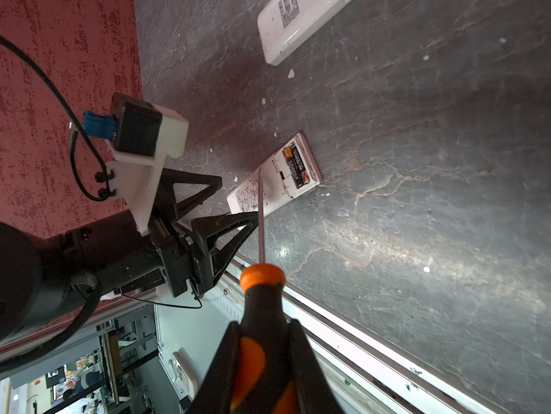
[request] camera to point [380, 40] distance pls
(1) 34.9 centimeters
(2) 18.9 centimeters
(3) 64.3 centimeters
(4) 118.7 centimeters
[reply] 2
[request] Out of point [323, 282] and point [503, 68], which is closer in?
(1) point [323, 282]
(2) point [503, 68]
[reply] 2
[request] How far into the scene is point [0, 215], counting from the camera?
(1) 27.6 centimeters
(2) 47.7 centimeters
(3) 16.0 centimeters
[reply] 2
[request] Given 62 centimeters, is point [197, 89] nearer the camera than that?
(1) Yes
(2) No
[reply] 1
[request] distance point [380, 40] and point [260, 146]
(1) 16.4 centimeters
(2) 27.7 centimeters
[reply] 1
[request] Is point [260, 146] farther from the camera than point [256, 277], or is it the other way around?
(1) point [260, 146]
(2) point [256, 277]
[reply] 1
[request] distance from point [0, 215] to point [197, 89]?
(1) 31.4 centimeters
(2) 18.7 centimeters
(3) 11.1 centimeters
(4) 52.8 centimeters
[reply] 4
